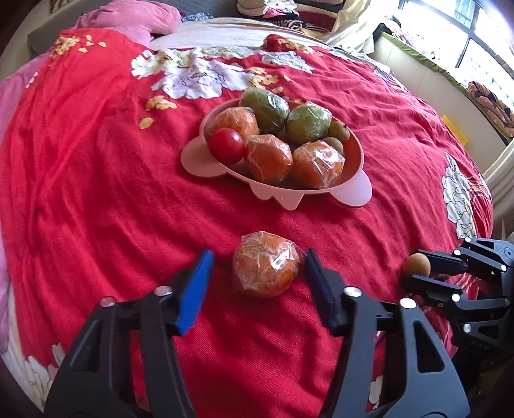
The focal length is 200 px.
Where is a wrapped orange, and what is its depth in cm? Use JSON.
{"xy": [264, 271], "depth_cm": 9.8}
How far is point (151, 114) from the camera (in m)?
0.178
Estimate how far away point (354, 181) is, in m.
0.148
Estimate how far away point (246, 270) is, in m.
0.099
